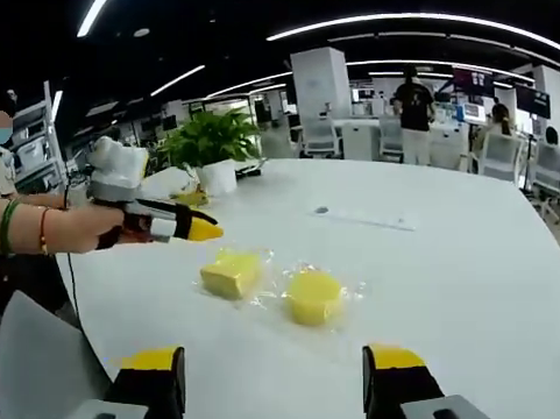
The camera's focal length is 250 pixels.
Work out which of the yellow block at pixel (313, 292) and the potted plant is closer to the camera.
The yellow block.
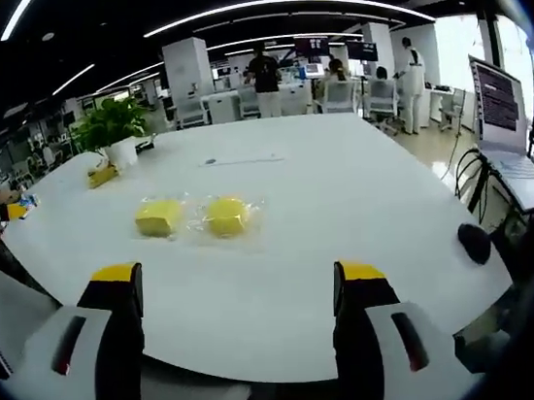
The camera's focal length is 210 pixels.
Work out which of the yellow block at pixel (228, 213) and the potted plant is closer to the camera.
The yellow block.
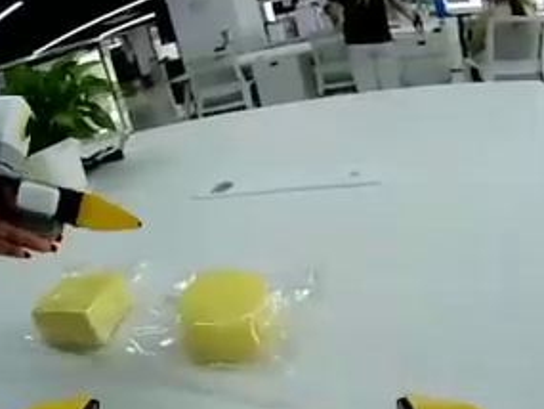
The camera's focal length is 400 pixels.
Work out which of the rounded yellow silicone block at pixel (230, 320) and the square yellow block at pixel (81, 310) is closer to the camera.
The rounded yellow silicone block.
